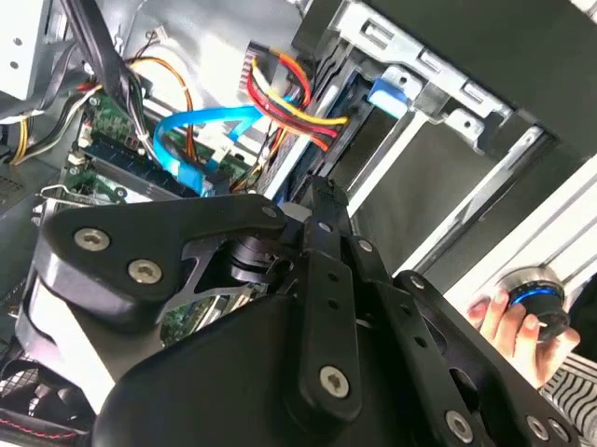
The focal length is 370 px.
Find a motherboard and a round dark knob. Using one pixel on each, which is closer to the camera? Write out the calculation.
Motherboard: at (112, 121), depth ~ 30.9 cm
Round dark knob: at (536, 303), depth ~ 37.7 cm
Depths: 30.9 < 37.7
Closer: motherboard
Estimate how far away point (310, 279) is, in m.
0.085
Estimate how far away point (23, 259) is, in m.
0.363
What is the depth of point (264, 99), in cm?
17.2
